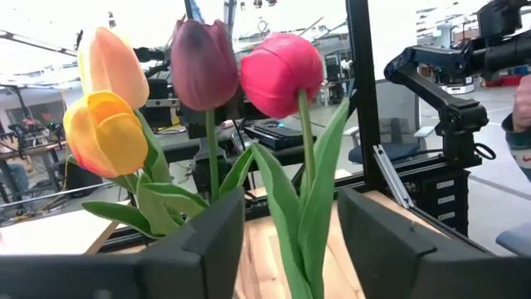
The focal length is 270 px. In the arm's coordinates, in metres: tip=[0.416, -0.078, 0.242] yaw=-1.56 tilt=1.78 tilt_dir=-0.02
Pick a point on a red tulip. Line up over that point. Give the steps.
Red tulip: at (280, 73)
Where the gripper would land: (305, 279)
Offset right in the picture ≈ 0.005 m (measured in the arm's xy plane; from this camera angle, the point appears left of the landing spot)
Offset up in the picture ≈ 0.022 m
Picture right, in the arm's axes = (cos(yaw), sin(yaw)) = (cos(-1.56), sin(-1.56)) = (0.011, -1.000)
Picture up, in the arm's axes = (-sin(yaw), cos(yaw)) = (1.000, 0.011)
Move = offset right · picture right + offset up · picture up = 0.005 · (0.011, -1.000) + 0.022 · (1.000, 0.011) = (0.022, -0.005) m
Goal = tip + move = (0.416, -0.078) + (0.022, -0.005) = (0.438, -0.083) m
Distance to move = √(0.022² + (-0.005)²) = 0.023 m
Lined up before moving (within 0.02 m)? 0.023 ≥ 0.02, so no
